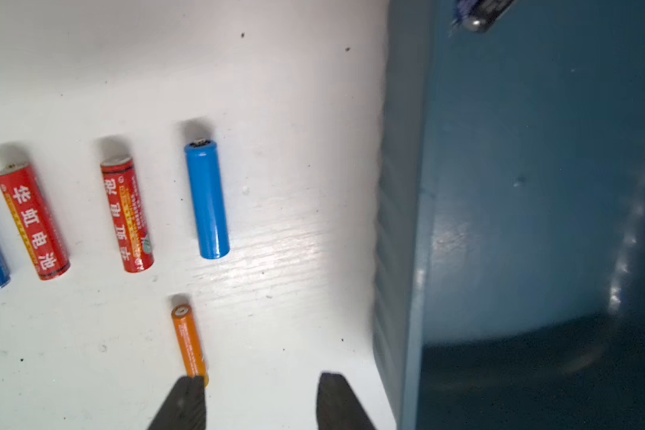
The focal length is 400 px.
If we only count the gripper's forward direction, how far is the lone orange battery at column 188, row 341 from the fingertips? Roughly 75 millimetres ahead of the tips.
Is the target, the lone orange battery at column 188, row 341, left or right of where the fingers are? Looks like left.
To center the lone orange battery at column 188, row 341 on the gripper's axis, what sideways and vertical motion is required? It's 38 millimetres left and 69 millimetres down.
